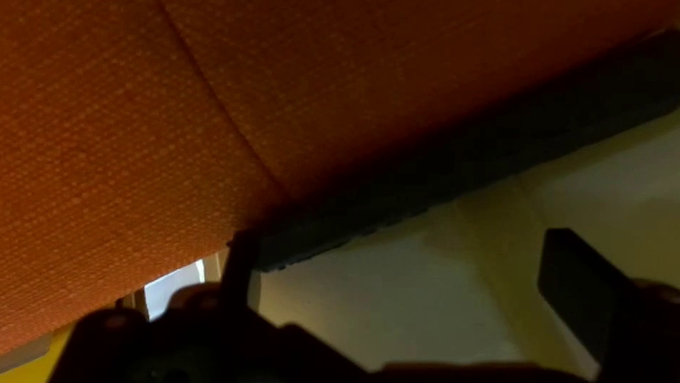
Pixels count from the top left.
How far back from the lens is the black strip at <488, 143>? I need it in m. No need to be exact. The depth is 0.18 meters.
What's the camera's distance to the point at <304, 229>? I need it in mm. Approximately 181 millimeters.
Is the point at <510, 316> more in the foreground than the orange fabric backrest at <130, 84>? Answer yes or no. No.
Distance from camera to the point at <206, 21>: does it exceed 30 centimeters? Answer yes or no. No.
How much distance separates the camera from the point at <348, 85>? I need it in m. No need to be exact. 0.16 meters.
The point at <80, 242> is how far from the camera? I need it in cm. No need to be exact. 18 centimeters or so.
